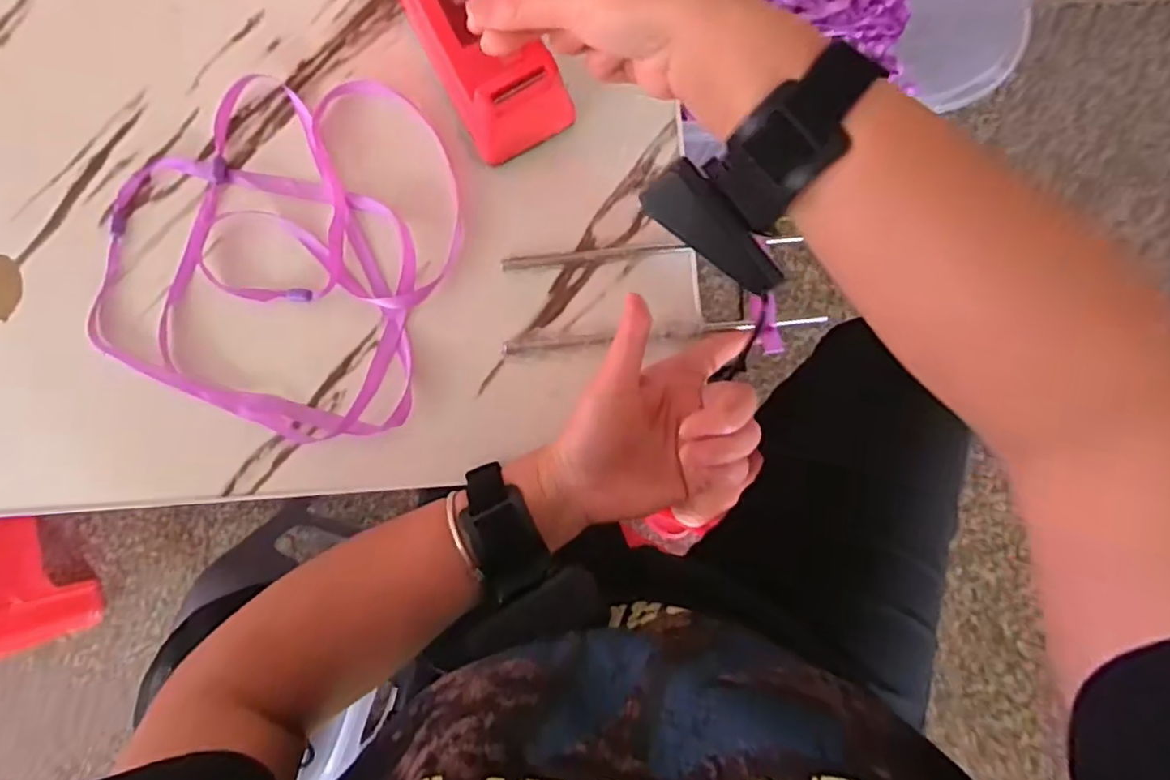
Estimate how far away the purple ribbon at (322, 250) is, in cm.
39.3
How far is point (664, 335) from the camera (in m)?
0.367
